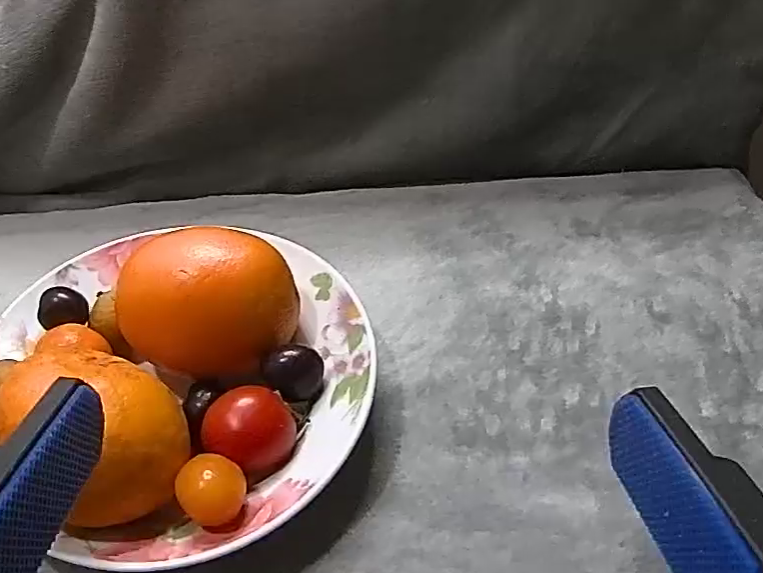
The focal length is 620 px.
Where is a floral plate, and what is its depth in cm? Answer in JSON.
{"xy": [166, 541], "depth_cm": 17.6}
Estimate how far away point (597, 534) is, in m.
0.185
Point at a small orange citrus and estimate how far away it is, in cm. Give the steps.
Location: (205, 301)
Endpoints: (200, 227), (213, 376)
Span in pixels = √((213 − 200)² + (376 − 227)²) = 150 px
Physical span ≈ 5.9 cm
Depth = focal length × physical span ÷ span in pixels = 620 × 5.9 ÷ 150 = 24.4 cm
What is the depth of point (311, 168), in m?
0.382
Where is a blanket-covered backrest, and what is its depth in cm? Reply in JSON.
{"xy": [437, 17], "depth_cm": 32.5}
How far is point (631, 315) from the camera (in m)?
0.274
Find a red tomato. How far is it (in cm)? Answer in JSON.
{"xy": [249, 423], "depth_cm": 20.2}
